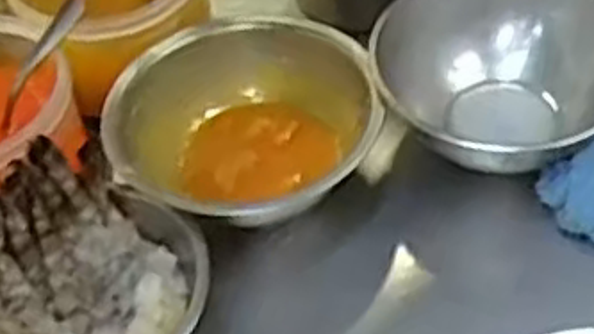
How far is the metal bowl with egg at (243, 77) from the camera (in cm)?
69.3
